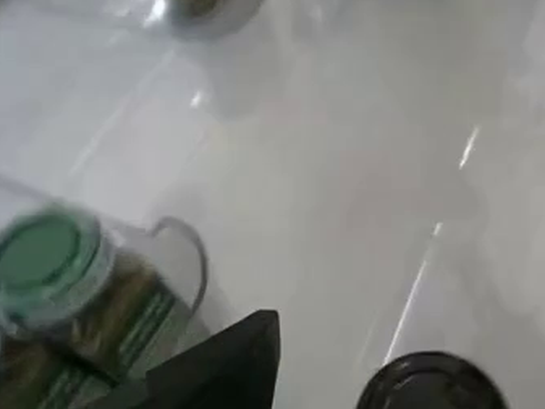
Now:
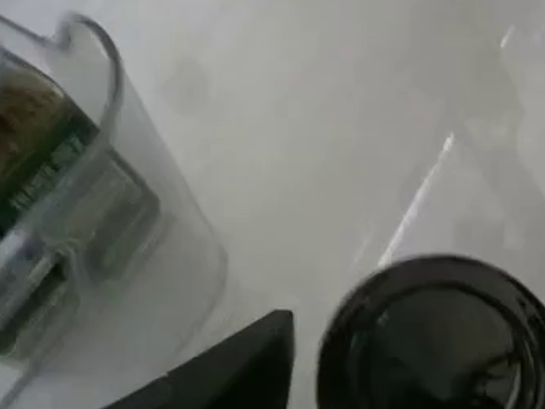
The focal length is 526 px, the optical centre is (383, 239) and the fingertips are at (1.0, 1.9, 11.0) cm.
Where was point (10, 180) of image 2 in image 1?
[115, 333]
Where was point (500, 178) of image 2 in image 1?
[471, 280]
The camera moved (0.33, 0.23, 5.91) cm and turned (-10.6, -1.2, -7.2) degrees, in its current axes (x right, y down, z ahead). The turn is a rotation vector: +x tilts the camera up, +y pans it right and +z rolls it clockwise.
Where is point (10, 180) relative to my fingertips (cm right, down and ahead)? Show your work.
Match in image 1: (115, 333)
Lens distortion: small
Corrected for the turn = (115, 333) rotated by (10.6, 1.2, 7.2) degrees = (128, 202)
Disparity in x = 128 - 10 = 118 px
Pixels from centre = 128 - 383 = -255 px
Depth = (focal length · move right - pixels from centre · move ahead) / disparity = (526 · 0.33 - (-255) · 5.91) / 118 = (173.58 - (-1507.05)) / 118 = 1680.63 / 118 = 14.2 cm
Right of the camera = (x - centre x) · depth / focal length = (10 - 383) · 14.2 / 526 = -10.1 cm
Down from the camera = (y - centre y) · depth / focal length = (180 - 239) · 14.2 / 526 = -1.6 cm
From the fingertips = (right, down, depth) - fingertips = (-10.1, -1.6, 14.2) - (1.0, 1.9, 11.0) = (-11.1, -3.5, 3.2) cm
Would closing now pinch that exact spot? no
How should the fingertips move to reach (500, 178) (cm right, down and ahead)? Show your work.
Match in image 1: (471, 280)
Lens distortion: small, but the shift is too small to rely on once the turn is undone
Depth by eye ≈ 22.2 cm
Right of the camera = (x - centre x) · depth / focal length = (500 - 383) · 22.2 / 526 = 4.9 cm
Down from the camera = (y - centre y) · depth / focal length = (178 - 239) · 22.2 / 526 = -2.6 cm
From the fingertips = (right, down, depth) - fingertips = (4.9, -2.6, 22.2) - (1.0, 1.9, 11.0) = (3.9, -4.5, 11.2) cm
Would closing now pinch that exact spot? no
